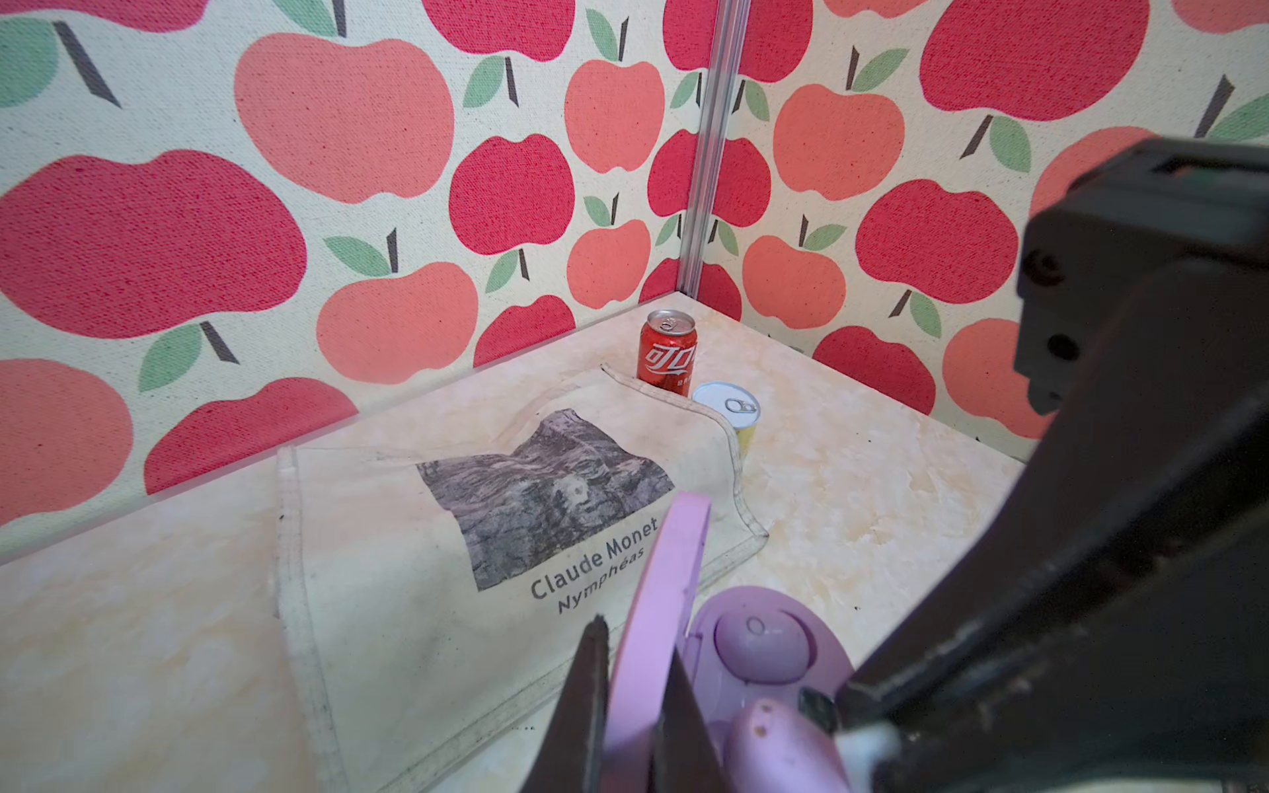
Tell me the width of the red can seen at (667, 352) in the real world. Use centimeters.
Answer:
6.3 centimeters, roughly.
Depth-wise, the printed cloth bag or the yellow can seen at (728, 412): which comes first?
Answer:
It's the printed cloth bag.
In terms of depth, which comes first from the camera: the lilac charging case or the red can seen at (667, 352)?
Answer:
Should be the lilac charging case.
